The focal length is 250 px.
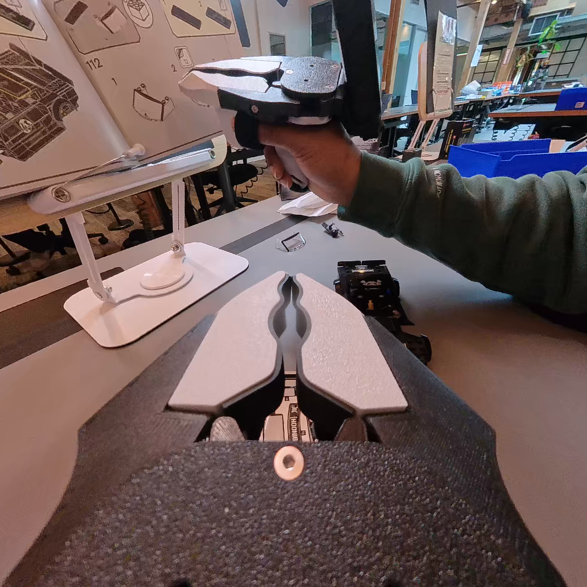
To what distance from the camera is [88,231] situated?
2509 mm

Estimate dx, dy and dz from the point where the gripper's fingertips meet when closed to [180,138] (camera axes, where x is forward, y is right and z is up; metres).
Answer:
(0.126, -0.122, 0.160)

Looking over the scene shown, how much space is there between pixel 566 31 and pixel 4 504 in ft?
28.419

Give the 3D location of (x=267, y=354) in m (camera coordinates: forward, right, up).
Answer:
(0.078, -0.008, -0.019)

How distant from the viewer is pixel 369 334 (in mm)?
87

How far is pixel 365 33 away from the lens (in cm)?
16.8

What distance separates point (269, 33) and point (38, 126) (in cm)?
624.4

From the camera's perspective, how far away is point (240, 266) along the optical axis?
0.394 metres

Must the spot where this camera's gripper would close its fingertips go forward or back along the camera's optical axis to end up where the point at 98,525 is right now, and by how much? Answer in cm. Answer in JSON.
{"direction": "back", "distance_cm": 10.3}

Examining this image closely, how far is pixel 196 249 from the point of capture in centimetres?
45.4

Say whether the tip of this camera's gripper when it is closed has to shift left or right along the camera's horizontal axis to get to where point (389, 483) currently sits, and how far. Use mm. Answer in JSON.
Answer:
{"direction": "right", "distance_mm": 19}

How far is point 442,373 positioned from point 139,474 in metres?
0.247

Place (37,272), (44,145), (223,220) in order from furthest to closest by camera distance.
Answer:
(37,272)
(223,220)
(44,145)

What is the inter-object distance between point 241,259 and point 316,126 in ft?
0.776

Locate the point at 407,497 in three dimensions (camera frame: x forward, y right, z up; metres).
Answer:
(0.045, 0.021, -0.037)

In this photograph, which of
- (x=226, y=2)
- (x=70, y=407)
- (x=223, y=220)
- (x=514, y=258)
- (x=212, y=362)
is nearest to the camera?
(x=212, y=362)

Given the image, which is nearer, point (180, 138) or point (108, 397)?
point (108, 397)

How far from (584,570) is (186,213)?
223.8cm

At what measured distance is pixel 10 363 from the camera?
26.6 cm

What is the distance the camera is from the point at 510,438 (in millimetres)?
180

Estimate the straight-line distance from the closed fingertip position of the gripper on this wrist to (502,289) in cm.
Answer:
27.5

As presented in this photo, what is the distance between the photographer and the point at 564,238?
232 mm

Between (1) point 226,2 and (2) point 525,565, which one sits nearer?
(2) point 525,565

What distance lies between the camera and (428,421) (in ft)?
0.199

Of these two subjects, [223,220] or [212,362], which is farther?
[223,220]

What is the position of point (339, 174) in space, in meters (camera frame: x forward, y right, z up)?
(0.248, 0.047, 0.120)

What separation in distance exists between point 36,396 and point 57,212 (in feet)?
0.564
